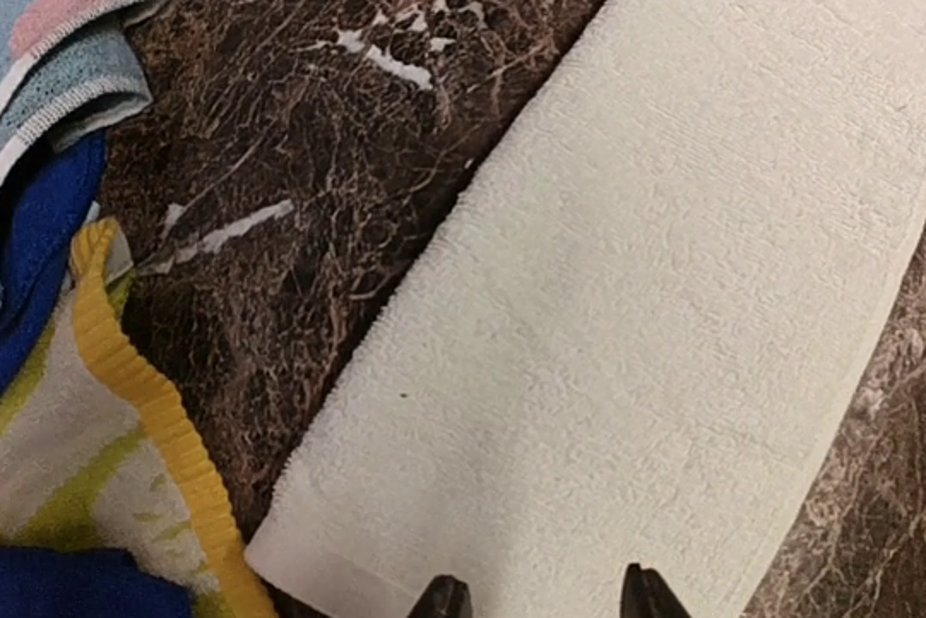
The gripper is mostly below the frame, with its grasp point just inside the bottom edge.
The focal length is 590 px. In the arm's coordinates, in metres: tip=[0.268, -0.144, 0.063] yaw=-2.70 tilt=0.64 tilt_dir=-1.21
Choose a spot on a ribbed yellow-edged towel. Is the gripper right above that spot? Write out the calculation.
Ribbed yellow-edged towel: pixel (105, 463)
Spot straight below the gripper: (534, 538)
Error right in the picture ≈ -0.123 m
Error up in the picture ≈ 0.014 m
Picture right, in the arm's axes = (cos(yaw), sin(yaw)) = (cos(-2.70), sin(-2.70)) = (-0.904, -0.427)
Picture up, in the arm's axes = (-sin(yaw), cos(yaw)) = (0.427, -0.904)
Move = error right × picture right + error up × picture up = -0.123 × (-0.904, -0.427) + 0.014 × (0.427, -0.904) = (0.117, 0.040) m
New position = tip + move = (0.268, -0.144) + (0.117, 0.040) = (0.385, -0.104) m
Distance to move = √(0.117² + 0.040²) = 0.124 m
Lined up (within 0.02 m)? 0.124 ≥ 0.02, so no
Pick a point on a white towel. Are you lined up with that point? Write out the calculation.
White towel: pixel (606, 377)
Spot straight below the gripper: (534, 538)
Error right in the picture ≈ 0.020 m
Error up in the picture ≈ 0.042 m
Picture right, in the arm's axes = (cos(yaw), sin(yaw)) = (cos(-2.70), sin(-2.70)) = (-0.904, -0.427)
Picture up, in the arm's axes = (-sin(yaw), cos(yaw)) = (0.427, -0.904)
Move = error right × picture right + error up × picture up = 0.020 × (-0.904, -0.427) + 0.042 × (0.427, -0.904) = (0.000, -0.047) m
New position = tip + move = (0.268, -0.144) + (0.000, -0.047) = (0.268, -0.191) m
Distance to move = √(0.000² + (-0.047)²) = 0.047 m
Lined up (within 0.02 m)? 0.047 ≥ 0.02, so no
